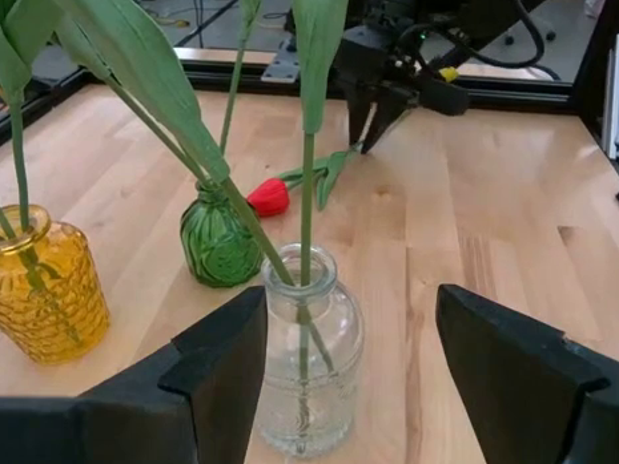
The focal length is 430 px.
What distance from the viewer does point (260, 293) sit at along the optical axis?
98 millimetres

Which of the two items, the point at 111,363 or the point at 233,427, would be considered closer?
the point at 233,427

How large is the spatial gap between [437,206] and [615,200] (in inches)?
7.43

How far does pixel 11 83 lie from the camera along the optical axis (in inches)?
7.49

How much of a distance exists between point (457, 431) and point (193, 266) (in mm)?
223

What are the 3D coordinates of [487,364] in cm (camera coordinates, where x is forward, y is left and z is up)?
(8.0, -3.3, -2.5)

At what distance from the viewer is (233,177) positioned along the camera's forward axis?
0.478 m

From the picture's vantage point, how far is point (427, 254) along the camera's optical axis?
14.99 inches

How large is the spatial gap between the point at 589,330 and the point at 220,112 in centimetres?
49.4

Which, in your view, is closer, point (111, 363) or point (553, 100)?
point (111, 363)

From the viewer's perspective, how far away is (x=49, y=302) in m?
0.270

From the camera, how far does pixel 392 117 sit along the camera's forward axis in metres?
0.460

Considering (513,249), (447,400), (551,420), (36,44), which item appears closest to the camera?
(551,420)

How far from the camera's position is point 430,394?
0.281 m

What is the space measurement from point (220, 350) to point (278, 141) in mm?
485

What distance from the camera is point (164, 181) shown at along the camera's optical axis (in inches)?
18.63

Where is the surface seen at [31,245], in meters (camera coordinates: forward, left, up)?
(0.255, 0.166, -0.008)
